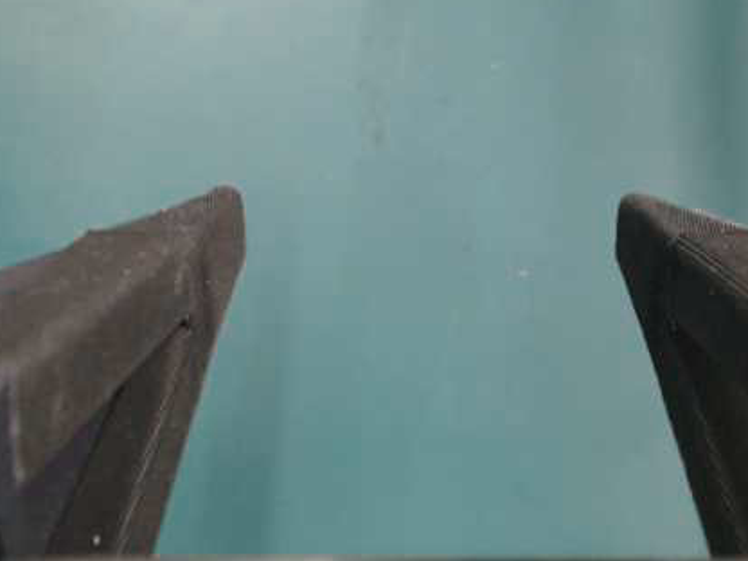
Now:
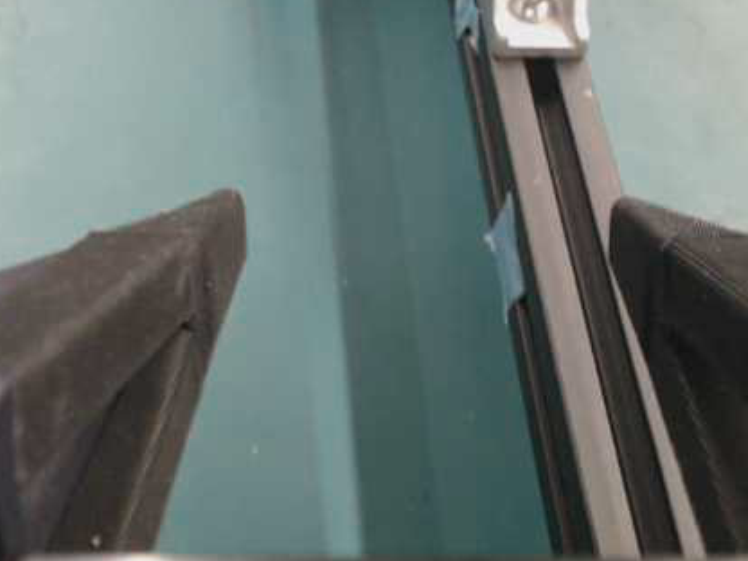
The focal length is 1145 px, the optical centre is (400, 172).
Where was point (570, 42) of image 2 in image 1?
out of view
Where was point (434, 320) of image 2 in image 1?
out of view
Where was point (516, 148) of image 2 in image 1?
out of view
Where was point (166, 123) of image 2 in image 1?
out of view
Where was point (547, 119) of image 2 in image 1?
out of view
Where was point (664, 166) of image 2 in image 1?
out of view
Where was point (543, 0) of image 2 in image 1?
out of view
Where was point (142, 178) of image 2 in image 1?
[653, 40]
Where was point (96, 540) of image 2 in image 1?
on the gripper
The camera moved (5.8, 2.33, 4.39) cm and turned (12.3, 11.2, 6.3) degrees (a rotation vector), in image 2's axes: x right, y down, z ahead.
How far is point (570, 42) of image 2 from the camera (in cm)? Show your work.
Match in image 1: out of view, so can't triangulate
Depth by eye ≈ 22.1 cm
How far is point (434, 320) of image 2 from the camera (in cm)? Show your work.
Match in image 1: out of view, so can't triangulate
Depth by eye ≈ 22.3 cm
